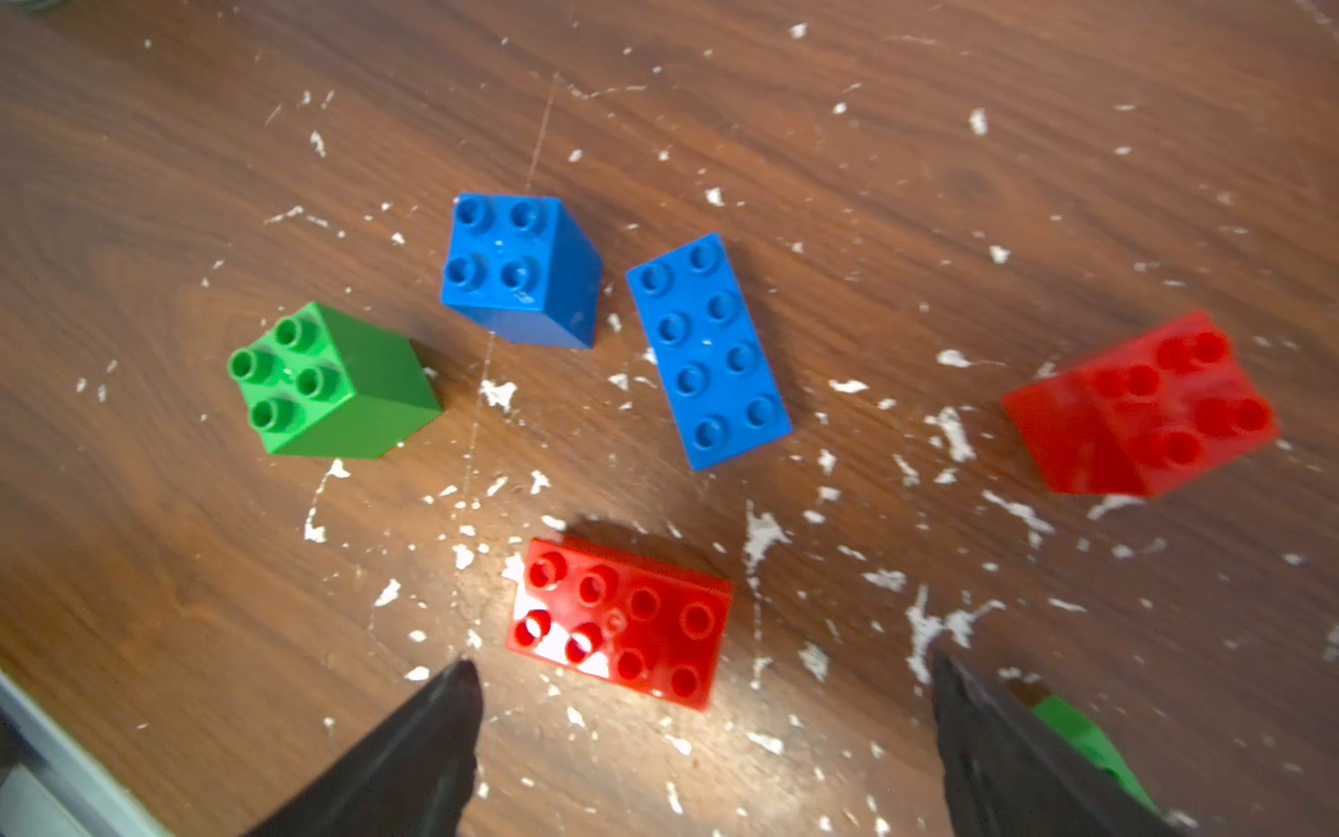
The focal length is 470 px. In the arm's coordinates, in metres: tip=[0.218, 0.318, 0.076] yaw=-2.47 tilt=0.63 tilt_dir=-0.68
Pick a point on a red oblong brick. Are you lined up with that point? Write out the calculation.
Red oblong brick: at (618, 622)
Spot straight below the gripper: (714, 634)
Error right in the image ~ -0.028 m
Error up in the image ~ 0.002 m
Image right, in the arm's axes = (cos(yaw), sin(yaw)) = (cos(-2.47), sin(-2.47)) = (-0.783, -0.622)
Image up, in the arm's axes = (-sin(yaw), cos(yaw)) = (0.622, -0.783)
Move = error right * image right + error up * image up = -0.028 * (-0.783, -0.622) + 0.002 * (0.622, -0.783) = (0.023, 0.016) m
Target = tip + move = (0.218, 0.318) + (0.023, 0.016) = (0.241, 0.334) m
Distance to move = sqrt(0.023**2 + 0.016**2) = 0.028 m
Lined up (within 0.02 m)? 0.028 >= 0.02, so no
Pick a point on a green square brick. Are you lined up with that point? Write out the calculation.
Green square brick: at (329, 381)
Spot straight below the gripper: (714, 634)
Error right in the image ~ -0.110 m
Error up in the image ~ 0.066 m
Image right, in the arm's axes = (cos(yaw), sin(yaw)) = (cos(-2.47), sin(-2.47)) = (-0.783, -0.622)
Image up, in the arm's axes = (-sin(yaw), cos(yaw)) = (0.622, -0.783)
Move = error right * image right + error up * image up = -0.110 * (-0.783, -0.622) + 0.066 * (0.622, -0.783) = (0.127, 0.017) m
Target = tip + move = (0.218, 0.318) + (0.127, 0.017) = (0.345, 0.335) m
Distance to move = sqrt(0.127**2 + 0.017**2) = 0.128 m
Lined up (within 0.02 m)? 0.128 >= 0.02, so no
